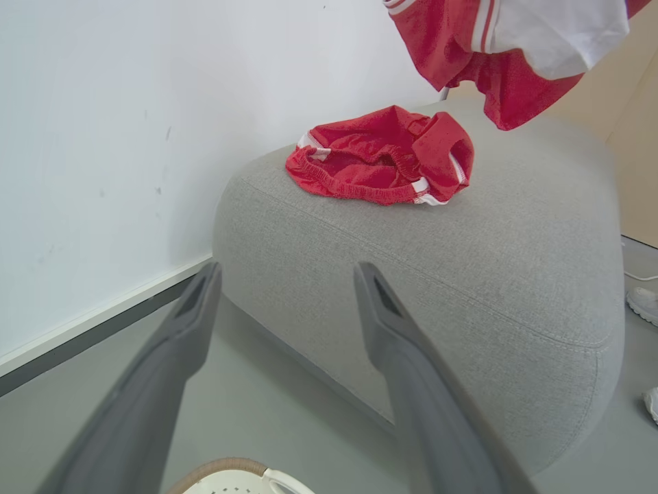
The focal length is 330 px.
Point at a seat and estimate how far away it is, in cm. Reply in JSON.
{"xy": [464, 274], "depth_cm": 35.9}
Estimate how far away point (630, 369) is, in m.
0.703
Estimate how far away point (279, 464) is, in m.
0.490
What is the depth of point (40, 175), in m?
0.427
